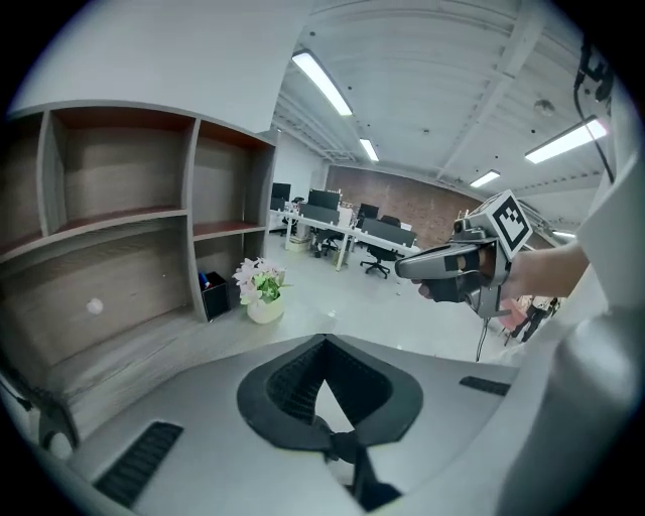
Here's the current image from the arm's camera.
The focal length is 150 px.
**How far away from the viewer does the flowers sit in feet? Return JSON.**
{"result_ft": 1.4}

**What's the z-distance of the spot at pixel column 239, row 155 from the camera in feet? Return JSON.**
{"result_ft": 1.4}

